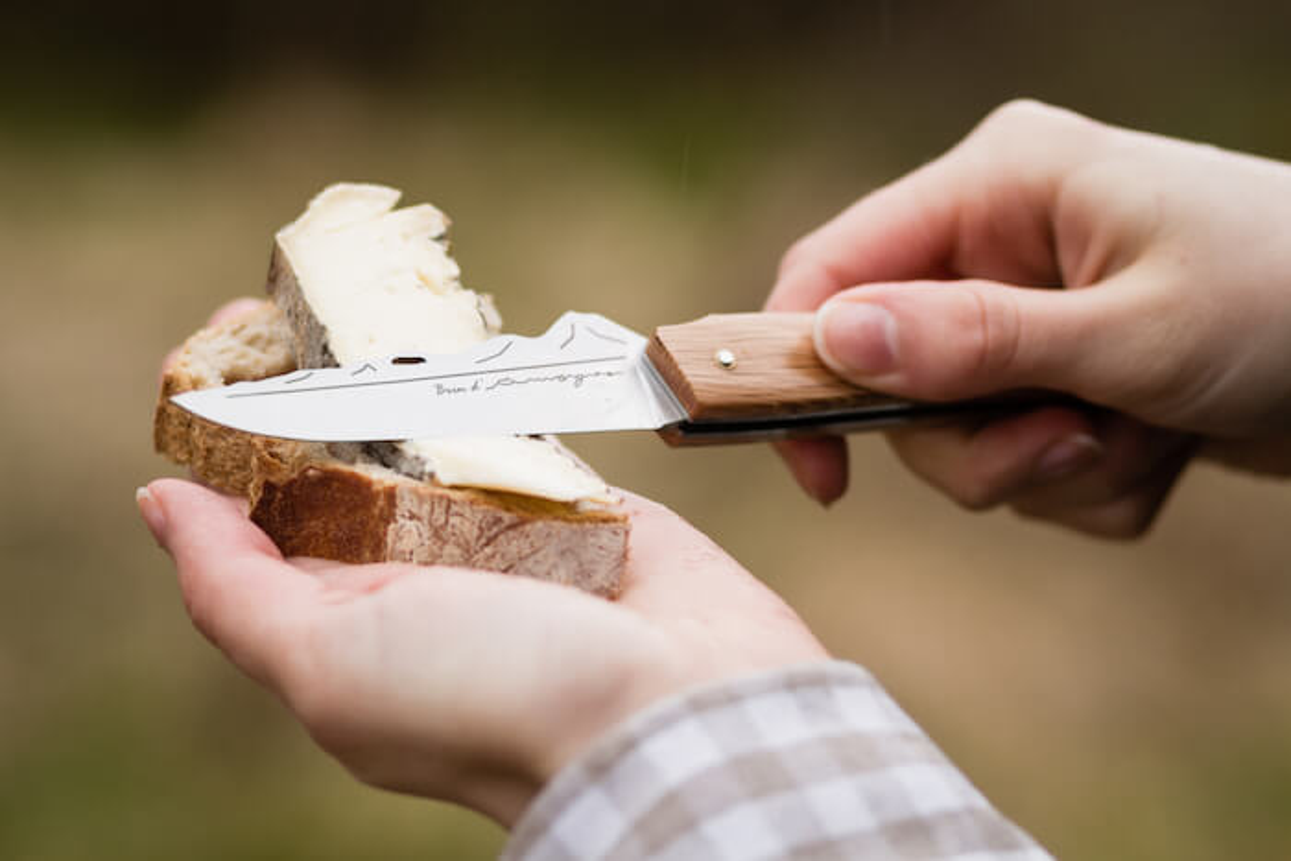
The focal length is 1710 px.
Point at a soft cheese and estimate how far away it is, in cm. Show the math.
Position in the image: (415, 312)
Edges: (319, 194), (559, 500)
Apparent size = √((559 - 319)² + (500 - 194)²) = 389 px
Actual size ≈ 8.1 cm
Distance from the camera = focal length · actual size / apparent size = 1710 · 8.1 / 389 = 35.6 cm
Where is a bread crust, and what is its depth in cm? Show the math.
Position in the image: (367, 491)
Edges: (161, 395), (618, 590)
Apparent size = √((618 - 161)² + (590 - 395)²) = 497 px
Actual size ≈ 9.0 cm
Distance from the camera = focal length · actual size / apparent size = 1710 · 9.0 / 497 = 31.0 cm
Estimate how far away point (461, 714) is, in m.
0.27
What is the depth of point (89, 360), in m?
0.47
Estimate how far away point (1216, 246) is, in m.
0.36
